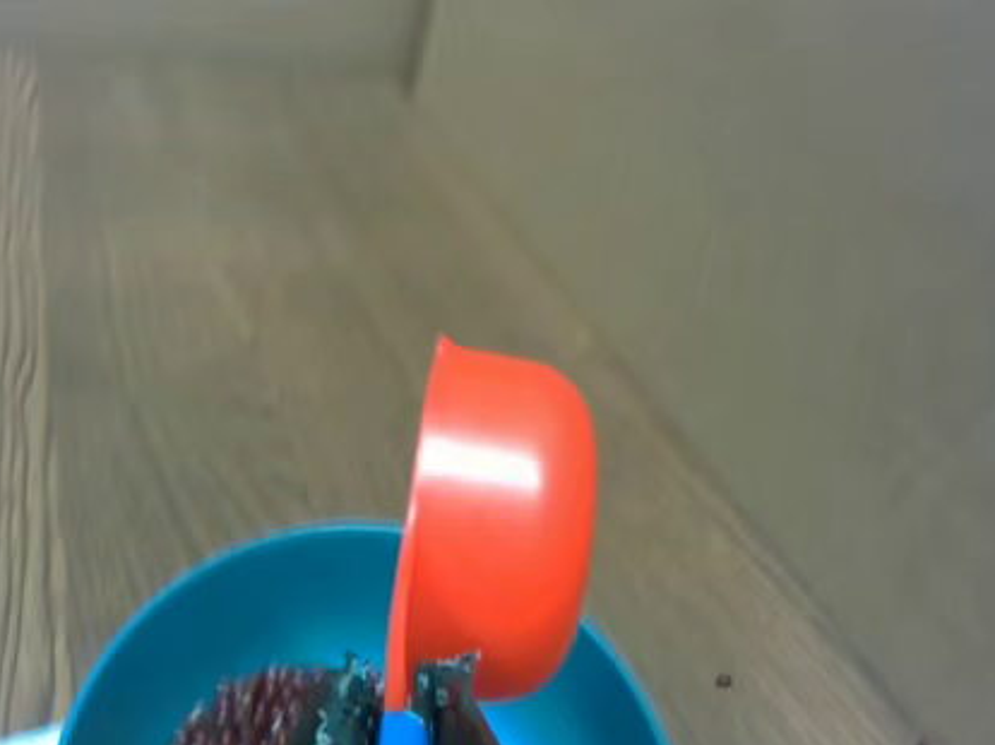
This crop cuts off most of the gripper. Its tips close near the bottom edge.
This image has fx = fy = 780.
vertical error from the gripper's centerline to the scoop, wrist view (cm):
up: 1.4
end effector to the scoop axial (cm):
2.8
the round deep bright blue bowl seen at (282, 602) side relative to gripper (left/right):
left
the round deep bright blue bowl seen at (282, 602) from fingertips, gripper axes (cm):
left: 4.8, down: 9.6, forward: 15.0
